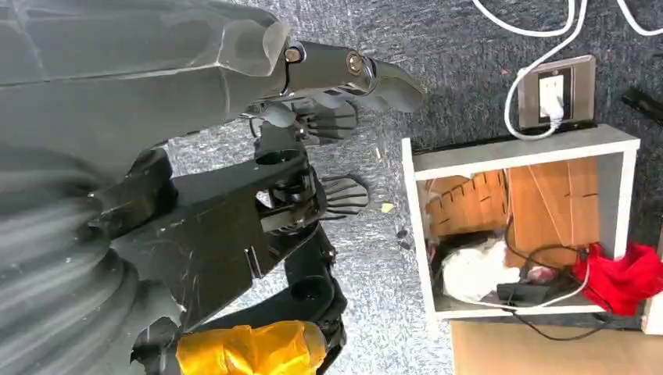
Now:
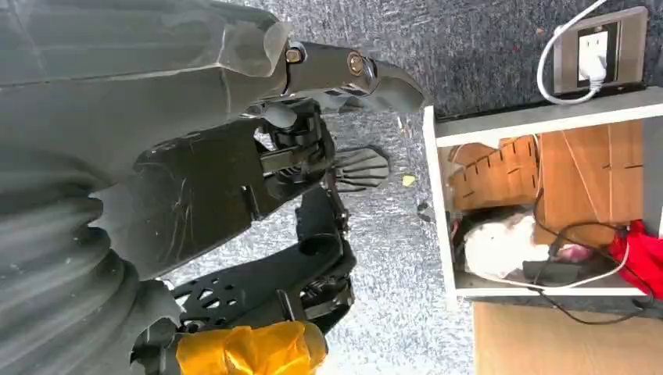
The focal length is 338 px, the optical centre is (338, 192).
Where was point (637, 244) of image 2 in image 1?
[596, 265]
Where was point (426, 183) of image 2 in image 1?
[404, 210]
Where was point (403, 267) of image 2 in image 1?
[383, 290]
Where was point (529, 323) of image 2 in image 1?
[504, 341]
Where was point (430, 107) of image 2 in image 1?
[407, 139]
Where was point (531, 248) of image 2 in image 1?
[503, 271]
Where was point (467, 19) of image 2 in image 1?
[440, 60]
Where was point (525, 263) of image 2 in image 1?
[498, 286]
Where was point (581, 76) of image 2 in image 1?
[542, 114]
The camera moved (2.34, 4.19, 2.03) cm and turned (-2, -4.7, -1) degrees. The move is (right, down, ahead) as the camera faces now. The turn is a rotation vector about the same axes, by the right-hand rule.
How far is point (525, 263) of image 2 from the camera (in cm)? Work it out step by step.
Match in image 1: (498, 286)
Lens distortion: small
Without the rotation = (498, 286) rotated by (2, 4.7, 1) degrees = (530, 280)
Shift in y = 280 - 263 = 17 px
Pixels from centre = 280 - 192 = 88 px
Depth = (focal length * move down - pixels from centre * move ahead) / shift = (338 * 4.19 - 88 * 2.03) / 17 = (1416.22 - 178.64) / 17 = 1237.58 / 17 = 72.8 cm
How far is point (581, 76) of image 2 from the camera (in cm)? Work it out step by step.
Match in image 1: (542, 114)
Lens distortion: small
Without the rotation = (542, 114) rotated by (2, 4.7, 1) degrees = (586, 101)
Shift in y = 101 - 76 = 25 px
Pixels from centre = 101 - 192 = -91 px
Depth = (focal length * move down - pixels from centre * move ahead) / shift = (338 * 4.19 - (-91) * 2.03) / 25 = (1416.22 - (-184.73)) / 25 = 1600.95 / 25 = 64.0 cm
